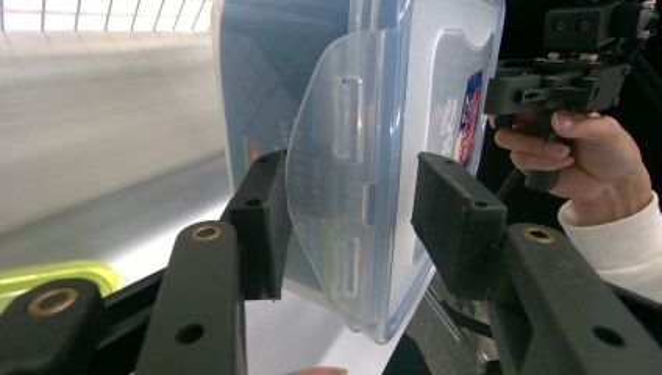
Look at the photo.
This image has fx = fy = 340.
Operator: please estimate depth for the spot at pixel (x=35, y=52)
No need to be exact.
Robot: Close to 27 centimetres.
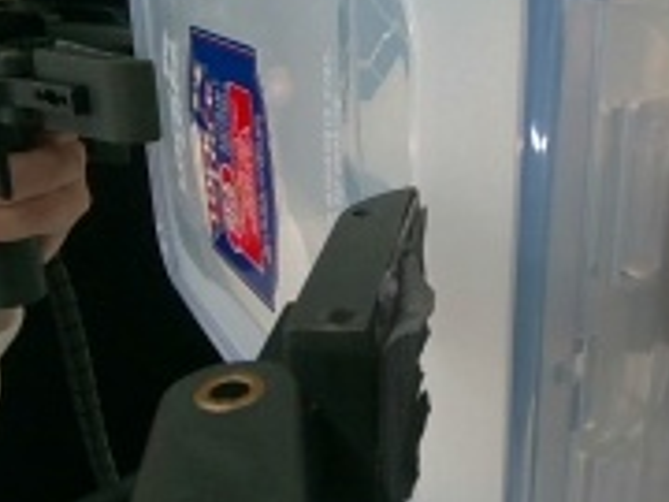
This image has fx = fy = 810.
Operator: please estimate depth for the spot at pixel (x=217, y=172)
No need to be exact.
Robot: Close to 24 centimetres.
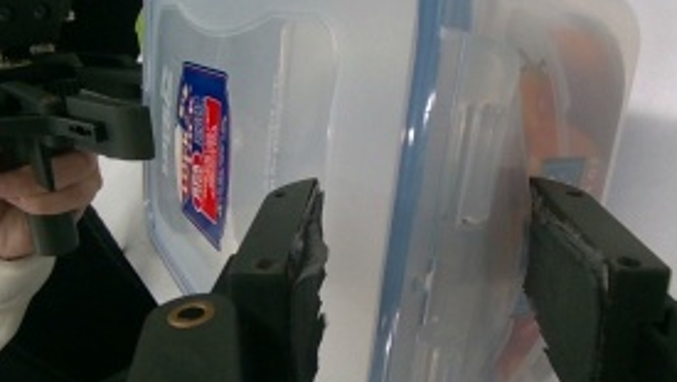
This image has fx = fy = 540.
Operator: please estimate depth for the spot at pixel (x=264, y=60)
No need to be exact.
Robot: Close to 16 centimetres.
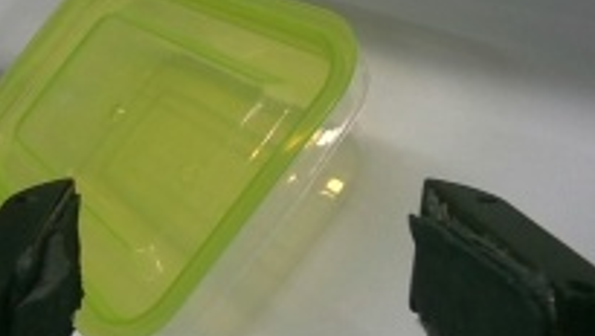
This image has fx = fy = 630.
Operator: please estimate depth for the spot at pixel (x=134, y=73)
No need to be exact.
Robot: Close to 26 centimetres.
